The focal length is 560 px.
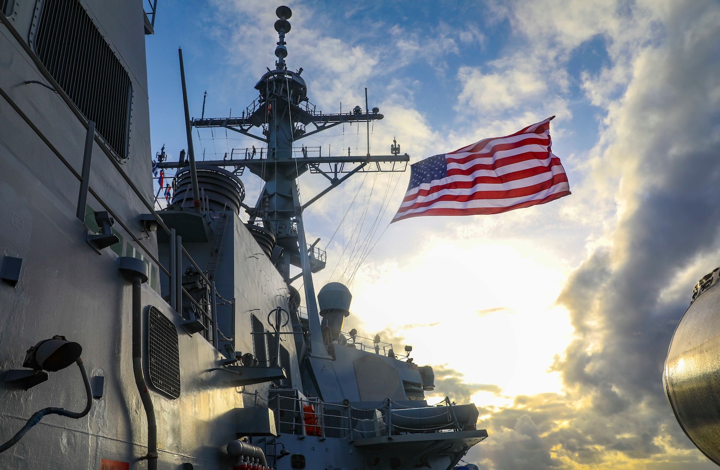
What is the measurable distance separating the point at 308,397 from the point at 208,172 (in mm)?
4453

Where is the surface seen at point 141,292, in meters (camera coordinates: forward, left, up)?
(3.76, 1.46, -0.39)

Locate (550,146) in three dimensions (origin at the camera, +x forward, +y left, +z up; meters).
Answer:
(10.27, -3.47, 1.61)

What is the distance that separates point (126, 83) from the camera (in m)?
4.97

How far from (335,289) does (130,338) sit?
1359 cm

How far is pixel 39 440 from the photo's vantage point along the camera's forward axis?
2.34 meters

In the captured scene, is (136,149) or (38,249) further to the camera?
(136,149)

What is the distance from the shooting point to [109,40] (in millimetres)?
4777

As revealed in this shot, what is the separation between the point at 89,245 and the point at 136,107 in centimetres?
241

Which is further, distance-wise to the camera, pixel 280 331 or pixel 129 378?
pixel 280 331

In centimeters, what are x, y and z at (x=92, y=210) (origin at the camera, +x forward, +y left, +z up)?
(390, 185, 17)

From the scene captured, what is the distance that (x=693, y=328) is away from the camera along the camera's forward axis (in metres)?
2.40

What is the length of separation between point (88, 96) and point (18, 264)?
7.70 ft

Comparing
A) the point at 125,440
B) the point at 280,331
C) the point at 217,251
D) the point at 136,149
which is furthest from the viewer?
the point at 280,331

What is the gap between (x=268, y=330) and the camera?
30.4 ft

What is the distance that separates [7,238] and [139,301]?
120 cm

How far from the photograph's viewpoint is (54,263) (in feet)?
8.85

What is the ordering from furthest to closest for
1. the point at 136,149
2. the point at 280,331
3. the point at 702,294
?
1. the point at 280,331
2. the point at 136,149
3. the point at 702,294

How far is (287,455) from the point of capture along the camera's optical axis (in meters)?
7.70

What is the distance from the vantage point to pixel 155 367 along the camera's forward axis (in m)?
3.73

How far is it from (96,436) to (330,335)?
12.1m

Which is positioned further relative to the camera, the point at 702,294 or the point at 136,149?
the point at 136,149

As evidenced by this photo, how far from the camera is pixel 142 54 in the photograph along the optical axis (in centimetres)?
554
